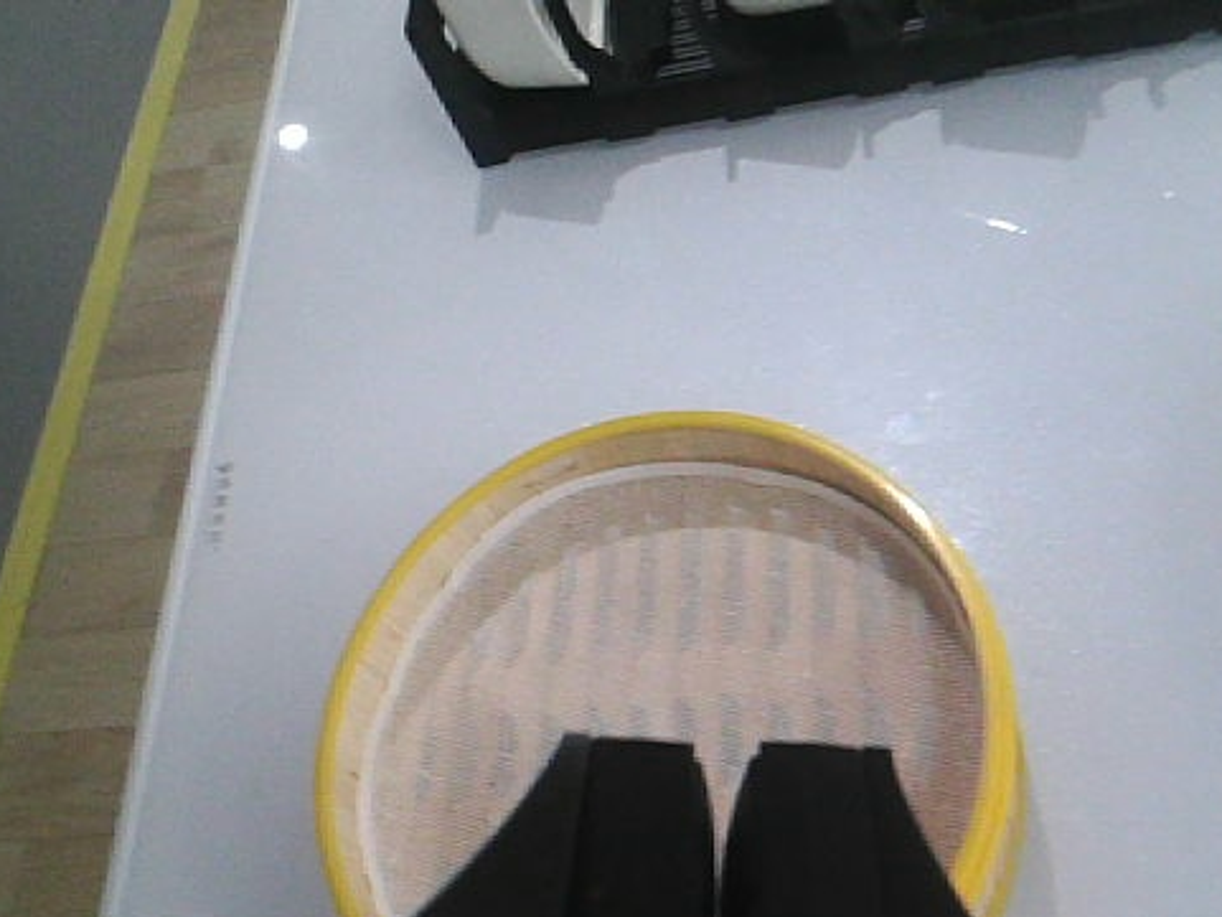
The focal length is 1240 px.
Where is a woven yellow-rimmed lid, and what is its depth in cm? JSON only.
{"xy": [702, 577], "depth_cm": 44.8}
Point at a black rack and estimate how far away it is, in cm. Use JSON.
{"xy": [697, 64], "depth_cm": 57.7}
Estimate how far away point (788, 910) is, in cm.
8.9
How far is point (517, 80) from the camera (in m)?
0.570
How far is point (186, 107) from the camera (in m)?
2.165
